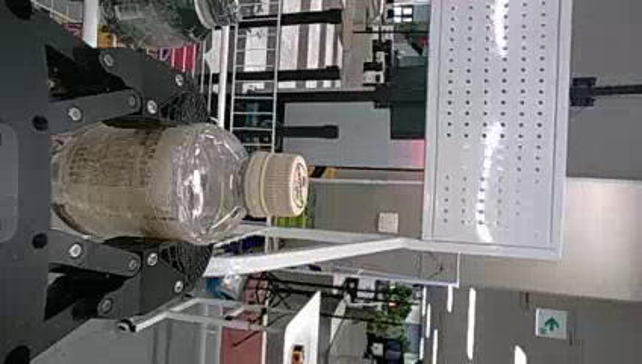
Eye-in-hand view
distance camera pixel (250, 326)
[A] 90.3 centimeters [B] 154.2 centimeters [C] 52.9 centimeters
B
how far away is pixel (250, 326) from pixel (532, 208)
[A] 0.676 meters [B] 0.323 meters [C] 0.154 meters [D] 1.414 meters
D
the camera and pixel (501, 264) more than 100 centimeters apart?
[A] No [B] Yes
B
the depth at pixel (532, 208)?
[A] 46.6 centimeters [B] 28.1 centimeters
A
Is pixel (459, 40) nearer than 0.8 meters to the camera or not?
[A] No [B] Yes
B
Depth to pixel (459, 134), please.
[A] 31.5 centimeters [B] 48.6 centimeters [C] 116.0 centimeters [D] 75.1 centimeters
B
